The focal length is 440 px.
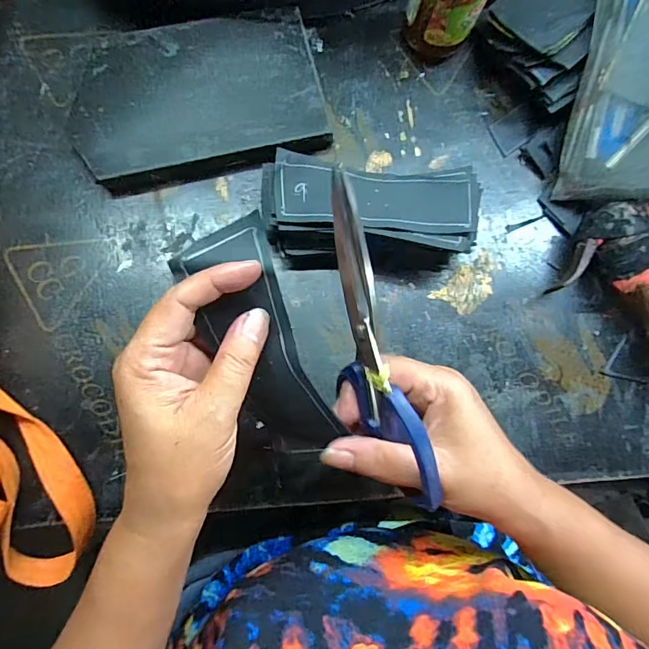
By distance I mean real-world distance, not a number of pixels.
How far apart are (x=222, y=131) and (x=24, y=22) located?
0.220 metres

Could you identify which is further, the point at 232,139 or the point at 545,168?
the point at 545,168

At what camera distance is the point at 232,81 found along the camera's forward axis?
14.33 inches

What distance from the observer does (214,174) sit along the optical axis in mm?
369

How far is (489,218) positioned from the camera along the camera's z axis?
15.29 inches

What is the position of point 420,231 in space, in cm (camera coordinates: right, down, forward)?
(7.2, -7.1, 33.3)

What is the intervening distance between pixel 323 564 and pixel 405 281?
0.222m

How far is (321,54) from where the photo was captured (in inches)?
15.75

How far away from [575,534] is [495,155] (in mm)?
304

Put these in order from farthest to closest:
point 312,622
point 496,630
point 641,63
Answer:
point 641,63 > point 312,622 > point 496,630

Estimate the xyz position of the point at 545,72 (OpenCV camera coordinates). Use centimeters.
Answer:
(17.9, -20.6, 36.1)

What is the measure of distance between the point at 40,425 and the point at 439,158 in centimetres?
38.5

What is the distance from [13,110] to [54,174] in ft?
0.235

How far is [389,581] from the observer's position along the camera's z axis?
28.3cm

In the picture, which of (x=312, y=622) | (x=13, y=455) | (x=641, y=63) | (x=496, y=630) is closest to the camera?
(x=496, y=630)

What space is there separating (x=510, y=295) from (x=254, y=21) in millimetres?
322

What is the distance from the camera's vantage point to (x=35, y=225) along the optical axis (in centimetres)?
35.3

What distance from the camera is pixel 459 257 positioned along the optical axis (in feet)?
1.242

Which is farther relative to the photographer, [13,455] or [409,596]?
[13,455]

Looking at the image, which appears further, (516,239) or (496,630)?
(516,239)

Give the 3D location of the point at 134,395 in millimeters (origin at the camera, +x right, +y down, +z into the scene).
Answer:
(-92, 34, 210)

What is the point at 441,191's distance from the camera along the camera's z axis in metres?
0.344

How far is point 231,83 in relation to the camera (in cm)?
36.4
